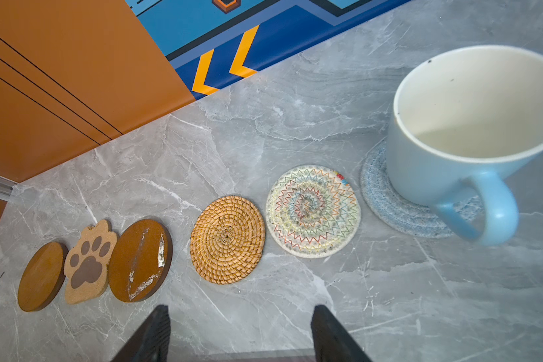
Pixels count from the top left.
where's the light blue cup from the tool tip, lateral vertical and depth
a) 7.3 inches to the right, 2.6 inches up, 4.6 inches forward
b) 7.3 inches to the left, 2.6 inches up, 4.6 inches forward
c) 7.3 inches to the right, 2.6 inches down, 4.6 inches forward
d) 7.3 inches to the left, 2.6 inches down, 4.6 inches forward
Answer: a
